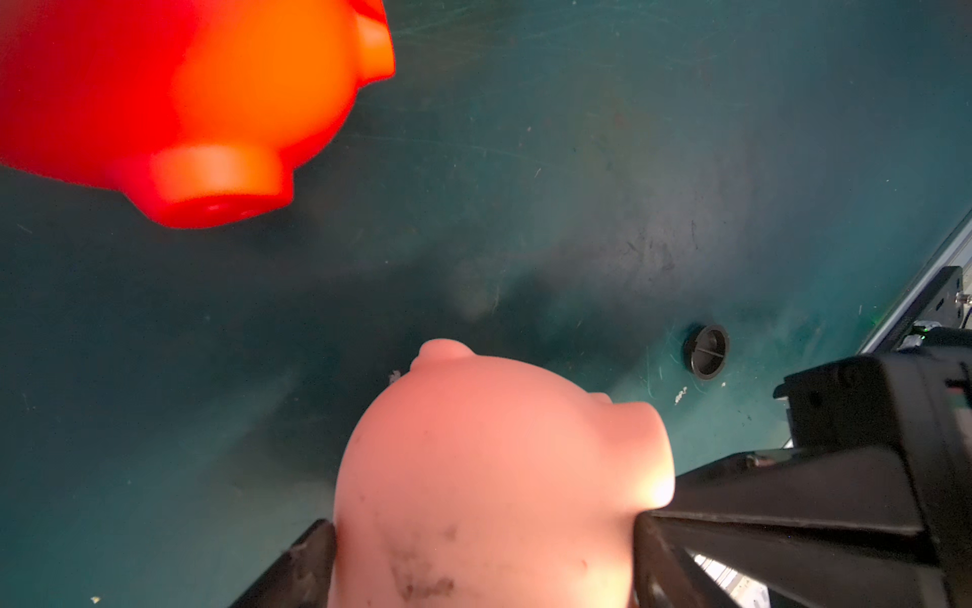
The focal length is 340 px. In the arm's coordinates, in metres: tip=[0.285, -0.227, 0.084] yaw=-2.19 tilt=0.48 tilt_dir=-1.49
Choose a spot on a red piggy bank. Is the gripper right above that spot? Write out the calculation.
Red piggy bank: at (173, 102)
Where the gripper would land: (482, 506)
Gap right in the picture: about -0.057 m
Gap up in the picture: about 0.090 m
Picture right, in the arm's axes = (cos(yaw), sin(yaw)) = (cos(-2.19), sin(-2.19)) = (-0.580, -0.814)
Picture up, in the arm's axes = (-sin(yaw), cos(yaw)) = (0.814, -0.580)
Move = gap right * picture right + gap up * picture up = -0.057 * (-0.580, -0.814) + 0.090 * (0.814, -0.580) = (0.106, -0.006) m
New position = tip + move = (0.285, -0.227) + (0.106, -0.006) = (0.391, -0.233) m
Distance to move = sqrt(0.106^2 + (-0.006)^2) = 0.106 m
Lined up (within 0.02 m)? 0.106 >= 0.02, so no
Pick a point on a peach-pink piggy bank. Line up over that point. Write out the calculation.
Peach-pink piggy bank: at (501, 473)
Where the gripper would land: (482, 506)
Gap right in the picture: about -0.001 m
Gap up in the picture: about 0.018 m
Picture right, in the arm's axes = (cos(yaw), sin(yaw)) = (cos(-2.19), sin(-2.19)) = (-0.580, -0.814)
Picture up, in the arm's axes = (-sin(yaw), cos(yaw)) = (0.814, -0.580)
Move = gap right * picture right + gap up * picture up = -0.001 * (-0.580, -0.814) + 0.018 * (0.814, -0.580) = (0.015, -0.010) m
New position = tip + move = (0.285, -0.227) + (0.015, -0.010) = (0.300, -0.237) m
Distance to move = sqrt(0.015^2 + (-0.010)^2) = 0.018 m
Lined up before the move (within 0.02 m)? 0.018 < 0.02, so yes
